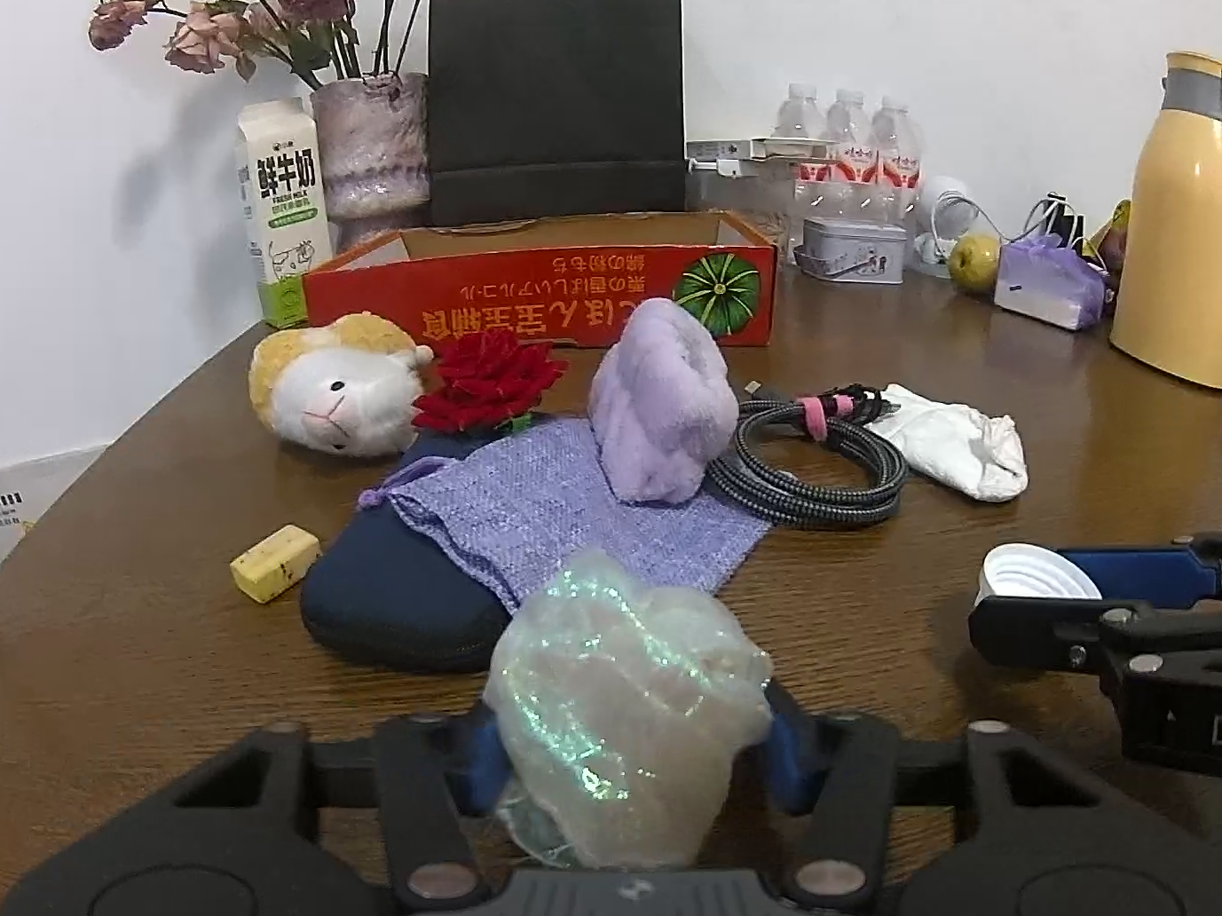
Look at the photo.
In the picture, is moving to the apple from the centre a move towards or away from the right edge?
towards
If you cut the photo in half but wanted to keep the apple, which half would you keep, left or right?
right
Is it false that the black paper bag at 555,101 is smaller than the shiny bag at 629,714 in real life?
yes
